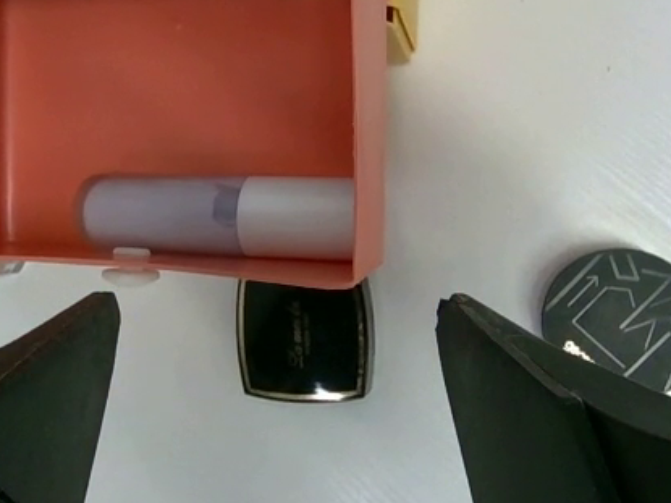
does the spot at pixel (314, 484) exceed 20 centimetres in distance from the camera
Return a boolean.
true
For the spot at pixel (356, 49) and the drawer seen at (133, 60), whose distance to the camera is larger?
The more distant is the drawer seen at (133, 60).
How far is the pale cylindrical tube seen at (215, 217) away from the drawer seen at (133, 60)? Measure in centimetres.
About 9 centimetres, straight-line.
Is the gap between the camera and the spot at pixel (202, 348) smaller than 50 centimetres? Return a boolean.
true
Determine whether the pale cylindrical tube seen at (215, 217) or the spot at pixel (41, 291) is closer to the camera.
The pale cylindrical tube seen at (215, 217) is in front.
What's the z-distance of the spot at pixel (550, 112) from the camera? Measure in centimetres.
Somewhere near 30 centimetres.
